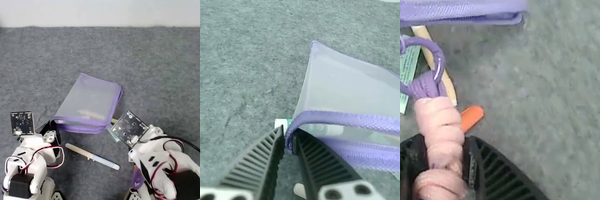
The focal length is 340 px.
closer one? the spot at (540, 181) / the spot at (570, 23)
A: the spot at (540, 181)
B: the spot at (570, 23)
Answer:
A
Depth to the spot at (514, 31), please.
A: 67.7cm
B: 32.1cm
C: 142.8cm
D: 301.4cm
Answer:
B
Distance of the spot at (529, 111) from the lens?
A: 4.2cm
B: 31.4cm
C: 8.2cm
D: 16.0cm
Answer:
B
